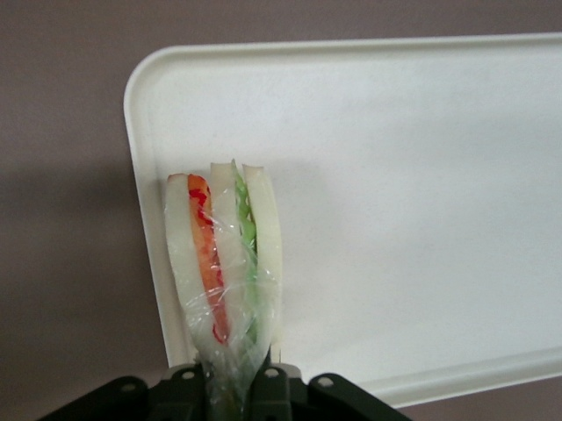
How far does the camera sit from the spot at (170, 214)? (Unit: m) Round it. -> 0.14
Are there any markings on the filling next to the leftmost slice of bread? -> Yes, the orange-red filling has bright red streaks and smears on it.
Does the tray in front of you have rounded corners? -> Yes, the corner of the tray that is clearly in view is rounded.
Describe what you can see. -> A sandwich in clear plastic wrap, with white bread and orange-red and green fillings, is at my black gripper. Behind it is a white tray with rounded corners and a raised rim. The tray rests on a plain brownish-grey surface, and the rest of the tray in view is empty.
Distance of the wrapped sandwich seen at (224, 259) from the lens? (Unit: m) Round it. -> 0.13
What's the depth to the spot at (512, 127)? (Unit: m) Round it. -> 0.25
